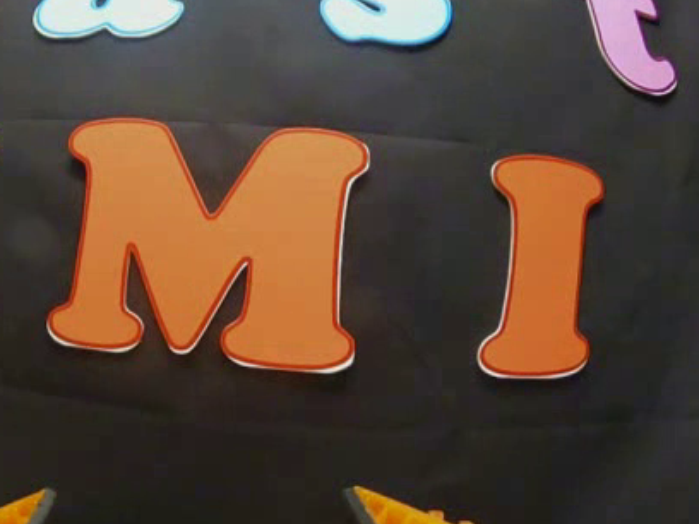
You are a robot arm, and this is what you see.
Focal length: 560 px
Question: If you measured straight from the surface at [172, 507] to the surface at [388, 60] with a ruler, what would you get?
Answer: 721mm

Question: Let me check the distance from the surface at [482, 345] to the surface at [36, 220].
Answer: 584mm

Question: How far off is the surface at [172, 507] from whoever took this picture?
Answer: 583mm

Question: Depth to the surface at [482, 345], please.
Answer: 655mm

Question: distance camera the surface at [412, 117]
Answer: 709mm

